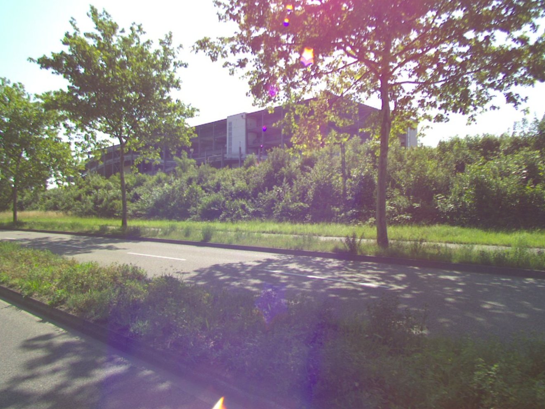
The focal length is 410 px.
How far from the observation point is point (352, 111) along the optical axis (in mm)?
15056

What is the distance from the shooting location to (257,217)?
31605 millimetres

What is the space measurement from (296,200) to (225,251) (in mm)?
16737

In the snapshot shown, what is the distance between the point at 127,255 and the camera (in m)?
12.9

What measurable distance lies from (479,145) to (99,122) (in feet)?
79.9

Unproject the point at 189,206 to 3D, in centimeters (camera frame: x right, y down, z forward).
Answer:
(-767, 21, 3743)

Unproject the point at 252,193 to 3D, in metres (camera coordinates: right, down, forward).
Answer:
(-1.79, -0.89, 35.34)

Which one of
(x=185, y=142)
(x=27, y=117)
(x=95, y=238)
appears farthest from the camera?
(x=27, y=117)

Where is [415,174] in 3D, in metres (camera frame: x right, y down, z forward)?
(8.17, -1.67, 24.21)

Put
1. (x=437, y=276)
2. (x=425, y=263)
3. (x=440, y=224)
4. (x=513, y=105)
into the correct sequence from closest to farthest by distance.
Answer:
(x=437, y=276)
(x=425, y=263)
(x=513, y=105)
(x=440, y=224)

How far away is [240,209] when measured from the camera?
106 ft

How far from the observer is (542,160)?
22.6m

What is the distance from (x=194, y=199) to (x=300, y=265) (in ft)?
98.3

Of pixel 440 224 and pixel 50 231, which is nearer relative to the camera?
pixel 440 224

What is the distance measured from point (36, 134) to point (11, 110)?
9.23 feet

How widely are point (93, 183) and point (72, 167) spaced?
1238 inches

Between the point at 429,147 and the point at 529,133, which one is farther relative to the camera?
the point at 429,147

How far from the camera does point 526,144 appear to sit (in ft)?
82.2

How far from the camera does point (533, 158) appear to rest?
22669 mm

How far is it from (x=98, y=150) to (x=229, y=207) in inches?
460

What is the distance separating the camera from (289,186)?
112ft

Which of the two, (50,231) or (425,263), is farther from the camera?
(50,231)

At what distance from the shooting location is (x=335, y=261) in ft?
37.4
